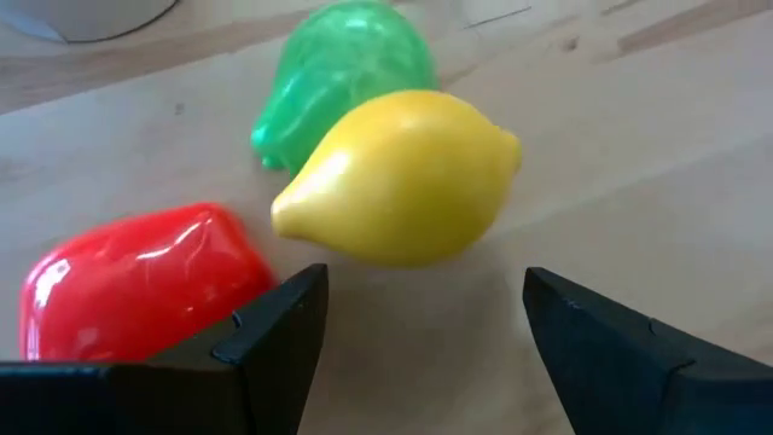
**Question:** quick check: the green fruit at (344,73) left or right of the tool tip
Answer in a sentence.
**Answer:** The green fruit at (344,73) lies to the gripper's left.

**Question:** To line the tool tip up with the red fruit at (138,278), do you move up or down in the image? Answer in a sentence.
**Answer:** To point right at the red fruit at (138,278), the image-frame shift for the gripper is up.

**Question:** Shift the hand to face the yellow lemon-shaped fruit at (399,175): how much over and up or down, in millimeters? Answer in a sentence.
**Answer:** The horizontal and vertical correction to target the yellow lemon-shaped fruit at (399,175) is 8 mm to the left and 37 mm up.

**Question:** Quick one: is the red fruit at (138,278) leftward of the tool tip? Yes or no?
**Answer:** Yes.

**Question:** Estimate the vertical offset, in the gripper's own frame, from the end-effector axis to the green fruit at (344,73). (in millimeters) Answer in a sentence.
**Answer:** For the arm to point straight at the green fruit at (344,73), its up/down shift in the gripper's own frame is 57 mm up.

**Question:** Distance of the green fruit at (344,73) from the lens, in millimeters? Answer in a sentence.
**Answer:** The green fruit at (344,73) is at a depth of 110 mm.

